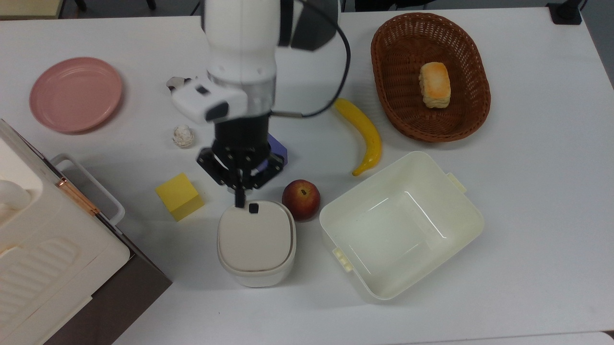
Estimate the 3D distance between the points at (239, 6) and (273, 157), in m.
0.225
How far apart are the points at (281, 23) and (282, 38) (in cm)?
2.5
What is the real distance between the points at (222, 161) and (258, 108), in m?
0.120
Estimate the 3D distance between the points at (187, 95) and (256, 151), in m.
0.132
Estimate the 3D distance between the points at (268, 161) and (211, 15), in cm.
22.0
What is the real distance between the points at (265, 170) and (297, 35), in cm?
19.7
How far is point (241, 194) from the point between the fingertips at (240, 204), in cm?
3.1
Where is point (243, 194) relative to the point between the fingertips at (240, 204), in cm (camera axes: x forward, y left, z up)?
-2.6, -0.8, 1.6
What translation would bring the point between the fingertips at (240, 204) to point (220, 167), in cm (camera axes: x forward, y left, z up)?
-3.1, 2.5, 5.8
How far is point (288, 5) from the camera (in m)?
0.537
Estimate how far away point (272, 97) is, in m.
0.544
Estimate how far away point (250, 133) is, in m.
0.556
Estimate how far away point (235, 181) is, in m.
0.632
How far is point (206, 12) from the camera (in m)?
0.476
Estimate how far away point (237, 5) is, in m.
0.451
